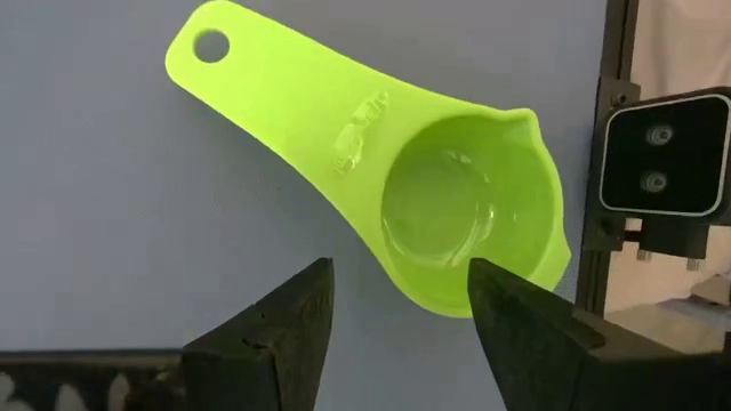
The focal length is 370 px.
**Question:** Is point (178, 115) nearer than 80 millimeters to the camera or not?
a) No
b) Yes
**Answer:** a) No

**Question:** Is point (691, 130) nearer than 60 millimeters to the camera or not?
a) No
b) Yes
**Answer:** a) No

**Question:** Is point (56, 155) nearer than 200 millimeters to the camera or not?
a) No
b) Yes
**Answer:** b) Yes

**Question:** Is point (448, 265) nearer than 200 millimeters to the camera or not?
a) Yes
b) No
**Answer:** a) Yes

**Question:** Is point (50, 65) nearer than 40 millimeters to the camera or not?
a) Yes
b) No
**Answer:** b) No

